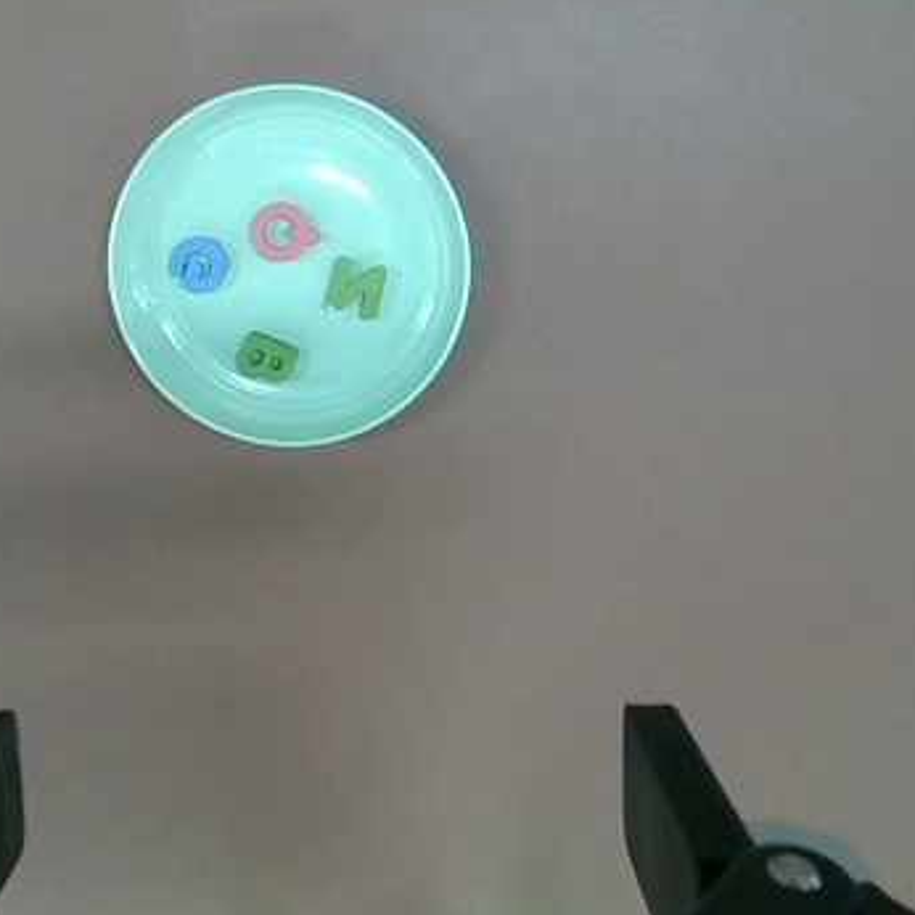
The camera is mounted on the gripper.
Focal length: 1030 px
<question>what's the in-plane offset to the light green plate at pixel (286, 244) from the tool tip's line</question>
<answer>left 43 mm, up 72 mm</answer>
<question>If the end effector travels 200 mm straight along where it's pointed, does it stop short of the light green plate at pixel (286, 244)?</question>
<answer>yes</answer>
